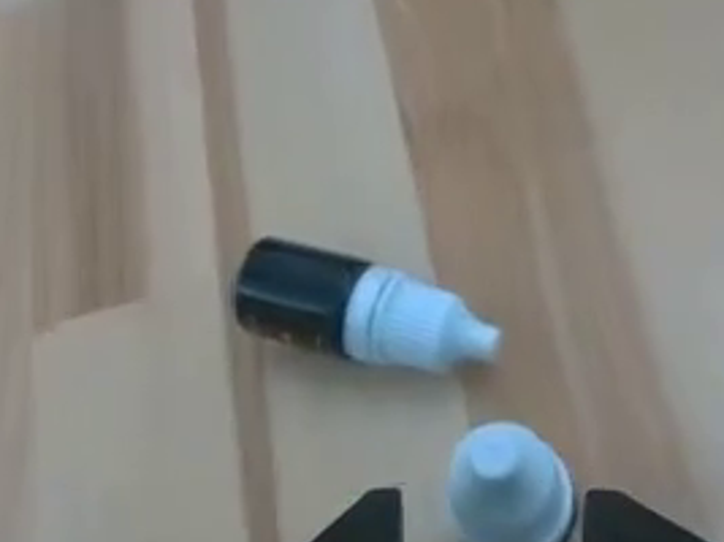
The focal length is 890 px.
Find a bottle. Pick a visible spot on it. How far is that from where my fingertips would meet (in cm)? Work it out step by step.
Where the fingertips would meet: pixel (493, 522), depth ≈ 10.9 cm
Bottle: pixel (326, 302), depth ≈ 15.7 cm
Forward = object depth - fingertip depth = 15.7 - 10.9 = 4.8 cm
Right of the fingertips ≈ -2.5 cm
Down from the fingertips ≈ -3.1 cm
Total distance = √(forward² + right² + down²) = √(4.8² + (-2.5)² + (-3.1)²) = 6.2 cm
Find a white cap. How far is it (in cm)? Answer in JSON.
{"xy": [511, 491], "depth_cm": 11.0}
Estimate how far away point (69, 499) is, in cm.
17.4
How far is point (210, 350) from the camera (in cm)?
17.9
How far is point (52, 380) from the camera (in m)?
0.185
